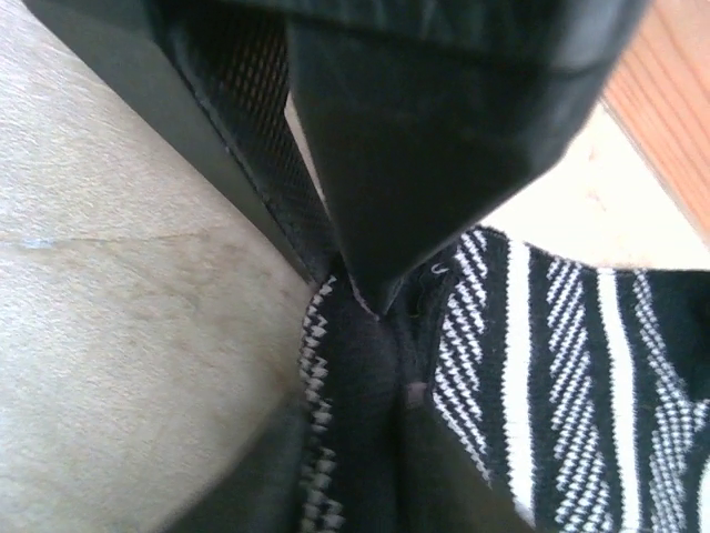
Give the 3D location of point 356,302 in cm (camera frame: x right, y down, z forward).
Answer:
(0.1, 0.8, 8.9)

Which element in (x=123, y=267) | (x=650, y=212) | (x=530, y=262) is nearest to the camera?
(x=123, y=267)

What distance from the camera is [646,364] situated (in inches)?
5.86

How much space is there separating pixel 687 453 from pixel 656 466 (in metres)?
0.017

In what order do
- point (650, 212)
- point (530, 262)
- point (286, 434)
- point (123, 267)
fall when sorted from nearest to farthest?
point (286, 434) → point (123, 267) → point (530, 262) → point (650, 212)

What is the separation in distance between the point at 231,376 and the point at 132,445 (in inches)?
0.88

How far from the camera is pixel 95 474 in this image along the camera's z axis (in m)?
0.080

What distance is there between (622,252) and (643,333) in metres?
0.041

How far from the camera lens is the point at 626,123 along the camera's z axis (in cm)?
20.2

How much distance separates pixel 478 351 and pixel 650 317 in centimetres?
8.1

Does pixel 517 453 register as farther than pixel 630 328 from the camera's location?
No

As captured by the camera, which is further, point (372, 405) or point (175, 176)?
point (175, 176)

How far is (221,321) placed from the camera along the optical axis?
97mm

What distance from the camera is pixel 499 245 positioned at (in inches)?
5.19

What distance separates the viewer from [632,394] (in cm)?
14.4

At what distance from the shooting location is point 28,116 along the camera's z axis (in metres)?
0.089

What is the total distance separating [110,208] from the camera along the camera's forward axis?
92 mm

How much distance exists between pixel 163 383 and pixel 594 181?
0.587 ft

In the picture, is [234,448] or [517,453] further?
[517,453]

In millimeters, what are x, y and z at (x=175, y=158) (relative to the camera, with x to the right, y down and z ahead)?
(-41, -25, 102)

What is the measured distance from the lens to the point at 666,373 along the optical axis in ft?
0.495

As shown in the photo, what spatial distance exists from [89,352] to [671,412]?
0.176 metres

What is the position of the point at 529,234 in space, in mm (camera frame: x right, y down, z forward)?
(63, -10, 154)
